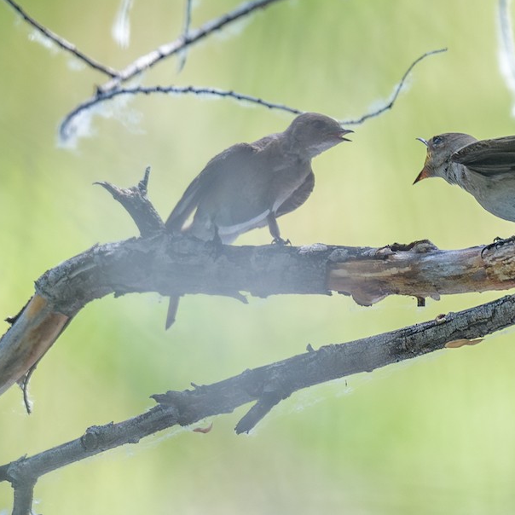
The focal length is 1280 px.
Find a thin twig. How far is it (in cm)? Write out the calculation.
Location: (219, 94)
Endpoints: (60, 124), (443, 50)
Size in the image = √((443 − 60)² + (124 − 50)²) = 390 px
Actual size ≈ 18.2 cm
Distance from the camera = focal length × actual size ÷ size in the image = 1280 × 18.2 ÷ 390 = 59.7 cm
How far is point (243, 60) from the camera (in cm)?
74.5
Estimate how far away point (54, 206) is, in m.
0.75
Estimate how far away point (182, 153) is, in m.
0.70
